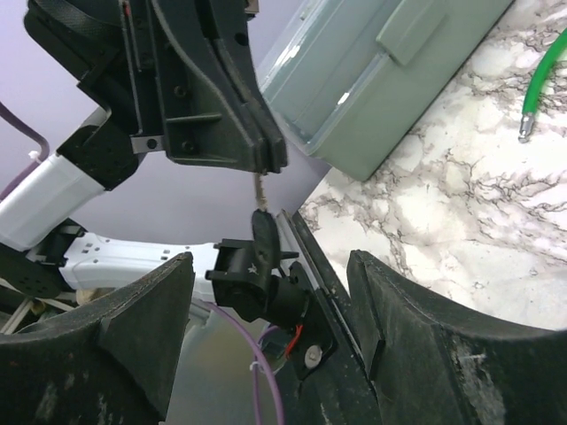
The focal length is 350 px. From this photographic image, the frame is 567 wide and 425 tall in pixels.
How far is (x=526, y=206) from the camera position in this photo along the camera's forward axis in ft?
1.02

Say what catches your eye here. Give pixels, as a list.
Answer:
- key (260, 191)

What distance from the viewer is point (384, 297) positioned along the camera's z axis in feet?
0.33

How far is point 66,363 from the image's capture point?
0.208 ft

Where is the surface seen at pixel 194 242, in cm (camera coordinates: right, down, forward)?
(-19.9, 5.9, 75.3)

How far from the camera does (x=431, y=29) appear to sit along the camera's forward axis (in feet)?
1.47

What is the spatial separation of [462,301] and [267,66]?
48.0cm

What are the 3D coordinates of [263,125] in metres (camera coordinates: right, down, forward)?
(-0.010, -0.039, 0.150)

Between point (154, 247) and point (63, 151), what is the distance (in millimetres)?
178

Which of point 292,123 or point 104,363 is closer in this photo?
point 104,363

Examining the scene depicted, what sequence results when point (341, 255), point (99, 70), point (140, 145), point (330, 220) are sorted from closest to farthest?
1. point (140, 145)
2. point (99, 70)
3. point (341, 255)
4. point (330, 220)

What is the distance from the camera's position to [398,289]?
0.10 meters

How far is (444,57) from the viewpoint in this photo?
0.48m

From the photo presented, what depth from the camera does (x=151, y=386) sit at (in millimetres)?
102

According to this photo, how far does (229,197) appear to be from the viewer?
0.73 m

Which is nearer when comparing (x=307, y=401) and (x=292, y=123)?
(x=307, y=401)

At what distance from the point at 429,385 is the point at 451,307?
2.2cm

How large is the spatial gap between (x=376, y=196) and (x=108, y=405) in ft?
1.54
